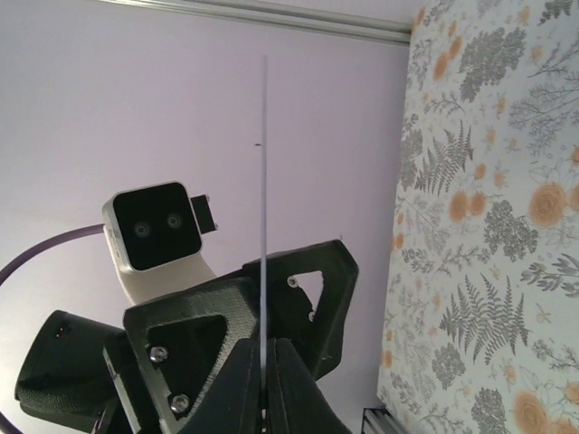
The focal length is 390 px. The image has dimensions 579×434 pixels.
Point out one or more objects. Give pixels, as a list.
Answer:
- card (263,181)

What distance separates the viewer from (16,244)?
2.162ft

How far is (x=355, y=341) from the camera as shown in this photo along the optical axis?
74.3cm

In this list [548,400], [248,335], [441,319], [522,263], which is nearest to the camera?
[248,335]

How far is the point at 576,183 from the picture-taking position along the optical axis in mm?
352

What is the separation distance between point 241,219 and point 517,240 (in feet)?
1.470

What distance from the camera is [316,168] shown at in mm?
749

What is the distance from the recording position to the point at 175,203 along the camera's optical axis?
203 millimetres

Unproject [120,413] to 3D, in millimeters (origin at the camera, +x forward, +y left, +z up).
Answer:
(228, 103, -120)

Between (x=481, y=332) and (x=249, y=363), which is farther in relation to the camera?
(x=481, y=332)

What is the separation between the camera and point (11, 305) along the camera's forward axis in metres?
0.647

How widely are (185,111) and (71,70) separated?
22.4cm

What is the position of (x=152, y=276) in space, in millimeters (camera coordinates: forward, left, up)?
(192, 70, -30)

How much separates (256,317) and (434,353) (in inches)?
19.57

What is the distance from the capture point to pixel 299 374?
7.1 centimetres

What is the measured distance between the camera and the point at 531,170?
0.406 m

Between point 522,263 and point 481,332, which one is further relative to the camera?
point 481,332

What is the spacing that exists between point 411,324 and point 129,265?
52.3cm
